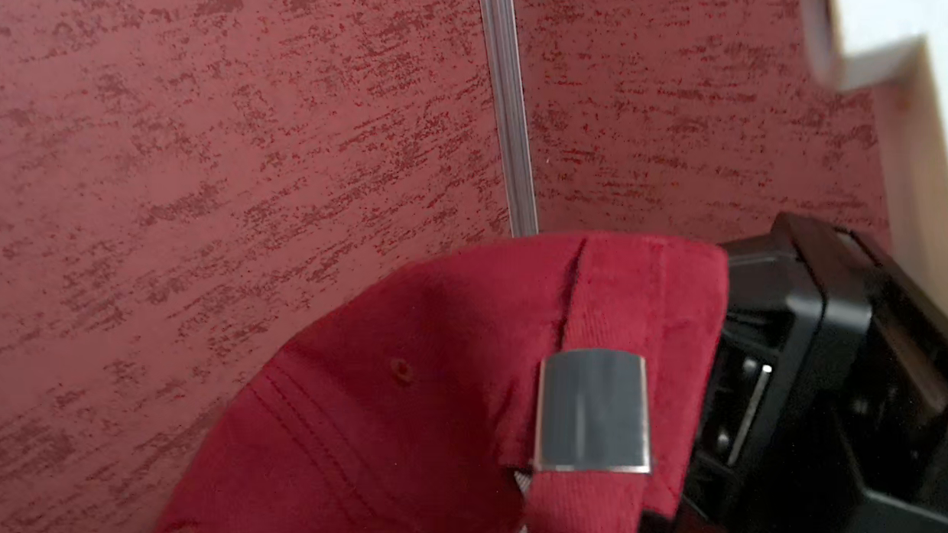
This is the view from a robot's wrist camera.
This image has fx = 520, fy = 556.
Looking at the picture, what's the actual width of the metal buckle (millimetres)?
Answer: 17
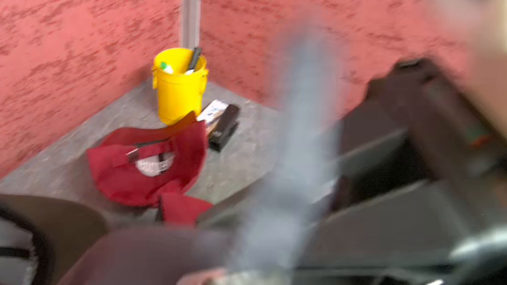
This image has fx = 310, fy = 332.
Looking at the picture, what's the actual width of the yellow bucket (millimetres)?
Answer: 105
